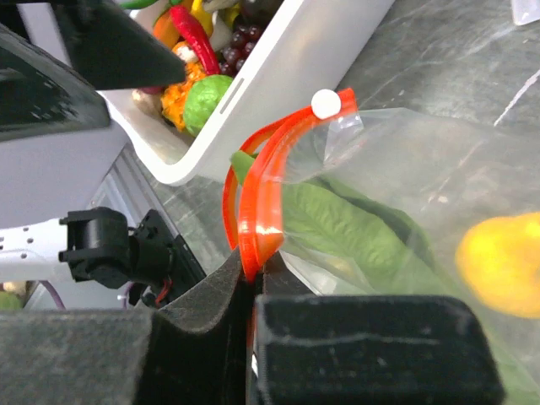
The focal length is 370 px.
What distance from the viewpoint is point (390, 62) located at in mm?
410

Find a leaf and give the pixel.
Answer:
[348,229]

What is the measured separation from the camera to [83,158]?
69.5 centimetres

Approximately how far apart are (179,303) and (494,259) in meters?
0.269

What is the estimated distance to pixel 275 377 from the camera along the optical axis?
0.030 m

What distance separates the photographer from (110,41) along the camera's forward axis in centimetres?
21.1

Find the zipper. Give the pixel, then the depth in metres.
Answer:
(256, 203), 0.106 metres

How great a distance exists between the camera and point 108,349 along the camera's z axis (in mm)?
31

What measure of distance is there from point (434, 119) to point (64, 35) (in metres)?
0.320

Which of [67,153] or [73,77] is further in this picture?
[67,153]

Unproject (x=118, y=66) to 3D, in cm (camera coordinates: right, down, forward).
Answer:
(-9.1, -8.2, 21.8)

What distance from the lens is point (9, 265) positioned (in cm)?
39.2

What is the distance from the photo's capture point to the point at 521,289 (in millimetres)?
262

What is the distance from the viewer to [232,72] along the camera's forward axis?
44.1cm

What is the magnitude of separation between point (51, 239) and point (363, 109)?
38.3cm

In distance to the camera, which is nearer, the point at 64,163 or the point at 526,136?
the point at 526,136

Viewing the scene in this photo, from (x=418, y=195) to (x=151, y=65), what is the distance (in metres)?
0.250

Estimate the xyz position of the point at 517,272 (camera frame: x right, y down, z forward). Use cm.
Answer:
(18.2, 5.1, 26.5)

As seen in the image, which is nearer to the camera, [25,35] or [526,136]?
[25,35]
